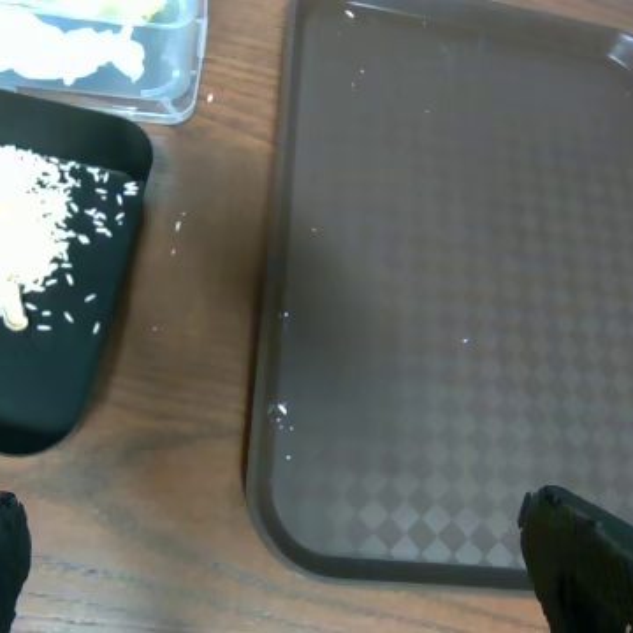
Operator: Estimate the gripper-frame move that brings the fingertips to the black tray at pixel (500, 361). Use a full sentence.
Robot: The gripper should go 5.4 in to the right, 4.0 in down and 8.9 in forward.
